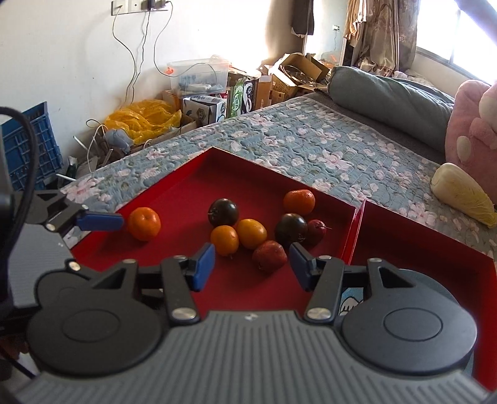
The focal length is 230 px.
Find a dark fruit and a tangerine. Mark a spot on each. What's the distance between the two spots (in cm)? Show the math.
Dark fruit: pixel (223, 212), depth ≈ 25.7 cm
Tangerine: pixel (223, 237), depth ≈ 23.9 cm
Offset across the image ≈ 2.6 cm
Depth offset = 25.7 - 23.9 = 1.8 cm
Straight-line distance = sqrt(offset across the image^2 + depth offset^2) = sqrt(2.6^2 + 1.8^2) = 3.2 cm
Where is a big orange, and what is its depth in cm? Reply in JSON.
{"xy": [143, 222], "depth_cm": 23.5}
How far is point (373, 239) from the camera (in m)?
0.26
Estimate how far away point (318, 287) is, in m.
0.07
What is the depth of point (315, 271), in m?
0.09
